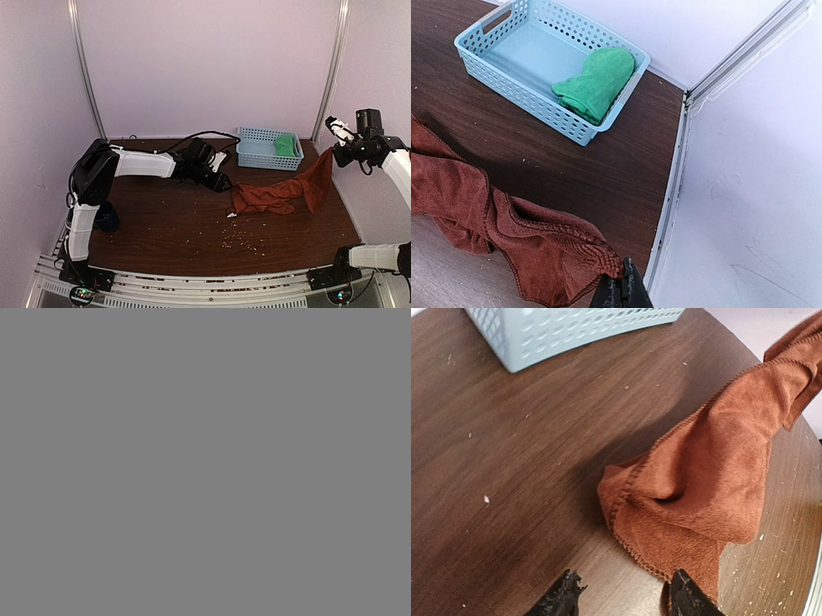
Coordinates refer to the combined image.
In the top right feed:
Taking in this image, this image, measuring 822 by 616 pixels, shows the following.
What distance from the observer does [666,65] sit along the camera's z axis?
0.520 meters

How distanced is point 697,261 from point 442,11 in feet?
2.486

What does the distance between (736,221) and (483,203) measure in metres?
0.337

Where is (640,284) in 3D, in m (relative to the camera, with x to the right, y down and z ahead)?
(0.009, 0.047, 0.072)

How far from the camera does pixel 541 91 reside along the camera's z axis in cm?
38.0

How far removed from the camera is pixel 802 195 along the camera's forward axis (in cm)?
19.7

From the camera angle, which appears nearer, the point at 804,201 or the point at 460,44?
the point at 804,201

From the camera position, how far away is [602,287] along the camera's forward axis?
0.233 ft

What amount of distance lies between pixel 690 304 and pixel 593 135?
0.295 meters

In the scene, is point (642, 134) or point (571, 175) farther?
point (642, 134)

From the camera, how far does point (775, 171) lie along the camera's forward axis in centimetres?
25.2

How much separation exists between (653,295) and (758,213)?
0.724 feet

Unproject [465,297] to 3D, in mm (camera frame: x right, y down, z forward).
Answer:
(-215, 205, 226)

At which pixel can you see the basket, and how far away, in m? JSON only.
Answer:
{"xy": [501, 75], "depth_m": 0.286}

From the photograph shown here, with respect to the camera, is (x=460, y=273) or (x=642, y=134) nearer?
(x=460, y=273)

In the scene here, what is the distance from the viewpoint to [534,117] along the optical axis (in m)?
0.363

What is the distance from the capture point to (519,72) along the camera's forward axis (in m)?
0.376

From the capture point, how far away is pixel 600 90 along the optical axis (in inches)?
13.73
